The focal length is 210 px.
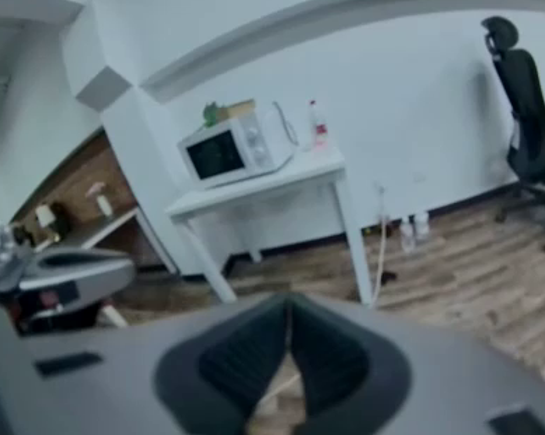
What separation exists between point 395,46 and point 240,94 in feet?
3.093

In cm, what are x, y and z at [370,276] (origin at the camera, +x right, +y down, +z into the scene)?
(55.6, 34.9, 112.8)

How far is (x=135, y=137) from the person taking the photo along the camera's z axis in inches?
46.60

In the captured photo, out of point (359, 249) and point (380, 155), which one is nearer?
point (359, 249)

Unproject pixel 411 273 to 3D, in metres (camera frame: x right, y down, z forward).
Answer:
(0.750, 0.326, 1.012)

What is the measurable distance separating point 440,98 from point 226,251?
184.5 centimetres

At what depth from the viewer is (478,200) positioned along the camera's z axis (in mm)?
1138

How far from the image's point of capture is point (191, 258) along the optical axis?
1575 millimetres

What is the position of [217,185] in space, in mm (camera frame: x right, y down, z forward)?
(-245, -141, 918)

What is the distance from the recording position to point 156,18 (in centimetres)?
82.4

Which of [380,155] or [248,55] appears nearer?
[248,55]

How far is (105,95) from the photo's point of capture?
40.57 inches

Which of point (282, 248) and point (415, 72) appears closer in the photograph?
point (415, 72)

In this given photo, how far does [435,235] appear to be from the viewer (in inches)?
45.09

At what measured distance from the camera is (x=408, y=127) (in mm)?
1026

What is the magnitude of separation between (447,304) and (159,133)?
1850 millimetres

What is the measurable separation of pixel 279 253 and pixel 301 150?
883mm

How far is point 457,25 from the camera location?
0.647m

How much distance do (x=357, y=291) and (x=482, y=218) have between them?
3.300ft

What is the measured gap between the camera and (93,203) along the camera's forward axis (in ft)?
5.838

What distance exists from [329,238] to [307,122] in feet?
2.696
